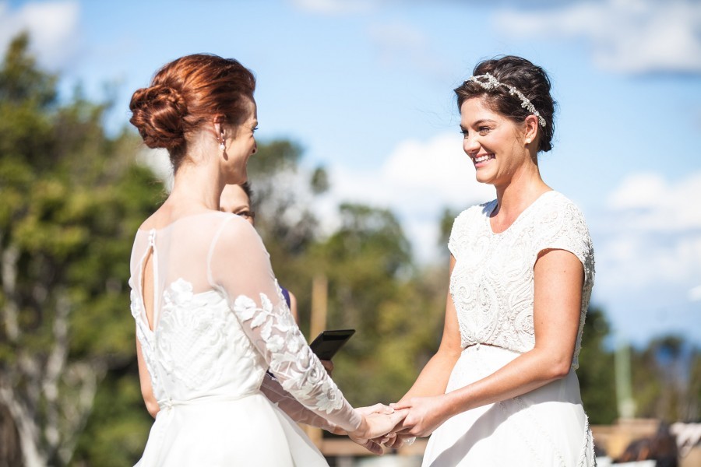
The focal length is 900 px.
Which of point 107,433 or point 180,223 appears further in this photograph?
point 107,433

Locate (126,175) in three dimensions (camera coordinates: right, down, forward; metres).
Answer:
(-7.24, -1.88, 29.03)

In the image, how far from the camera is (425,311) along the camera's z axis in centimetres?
4406

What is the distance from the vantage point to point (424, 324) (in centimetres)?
4162

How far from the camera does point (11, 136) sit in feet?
85.1

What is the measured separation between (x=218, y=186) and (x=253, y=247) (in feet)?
1.09

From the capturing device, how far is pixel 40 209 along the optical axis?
961 inches

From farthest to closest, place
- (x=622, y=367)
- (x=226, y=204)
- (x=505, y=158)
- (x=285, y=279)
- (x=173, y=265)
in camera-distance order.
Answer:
(x=285, y=279)
(x=622, y=367)
(x=226, y=204)
(x=505, y=158)
(x=173, y=265)

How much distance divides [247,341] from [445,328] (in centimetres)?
131

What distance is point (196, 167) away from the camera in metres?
3.22

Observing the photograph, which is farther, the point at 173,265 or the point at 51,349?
the point at 51,349

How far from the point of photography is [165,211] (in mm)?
3223

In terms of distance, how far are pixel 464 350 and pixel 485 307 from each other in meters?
0.27

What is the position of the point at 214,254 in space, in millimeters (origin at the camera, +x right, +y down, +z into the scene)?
(-454, 69, 3000)

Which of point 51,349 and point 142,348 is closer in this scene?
point 142,348

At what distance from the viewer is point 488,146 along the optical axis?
382 cm

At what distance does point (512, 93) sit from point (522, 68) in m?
0.18

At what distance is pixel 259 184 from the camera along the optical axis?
62.5 meters

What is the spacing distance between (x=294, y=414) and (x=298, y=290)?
42.2 m

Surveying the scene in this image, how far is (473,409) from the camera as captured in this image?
12.0 feet

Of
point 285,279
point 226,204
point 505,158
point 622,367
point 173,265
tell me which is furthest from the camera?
point 285,279

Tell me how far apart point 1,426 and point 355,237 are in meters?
37.4

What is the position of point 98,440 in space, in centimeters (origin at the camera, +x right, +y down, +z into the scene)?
(-740, 607, 2638)
